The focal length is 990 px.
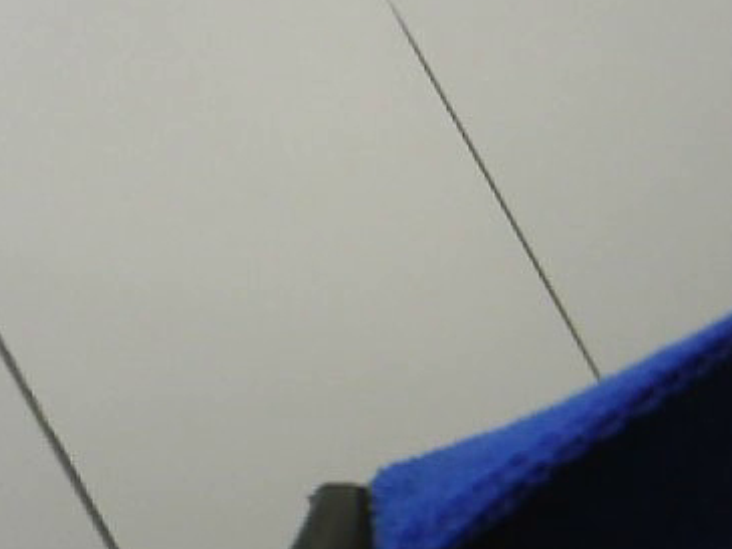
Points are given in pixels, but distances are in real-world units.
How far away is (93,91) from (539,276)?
27.2 centimetres

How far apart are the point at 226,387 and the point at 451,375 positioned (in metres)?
0.13

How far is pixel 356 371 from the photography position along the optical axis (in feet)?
1.81

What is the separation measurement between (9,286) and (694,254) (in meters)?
0.40

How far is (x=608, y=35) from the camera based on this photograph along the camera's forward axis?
0.62 m

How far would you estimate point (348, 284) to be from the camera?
0.55 metres

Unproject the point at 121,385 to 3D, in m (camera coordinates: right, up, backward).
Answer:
(-0.128, -0.058, -0.521)

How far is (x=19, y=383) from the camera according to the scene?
510mm

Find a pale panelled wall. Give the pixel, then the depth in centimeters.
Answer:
[238, 157], 54.4 centimeters

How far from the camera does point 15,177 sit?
516 millimetres

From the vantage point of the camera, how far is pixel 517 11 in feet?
1.99

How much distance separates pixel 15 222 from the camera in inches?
20.27

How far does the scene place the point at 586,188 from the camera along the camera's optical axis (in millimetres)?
605

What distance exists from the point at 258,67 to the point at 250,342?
0.15 m

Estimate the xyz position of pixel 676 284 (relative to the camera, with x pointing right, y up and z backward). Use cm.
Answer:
(19.3, -0.6, -61.7)
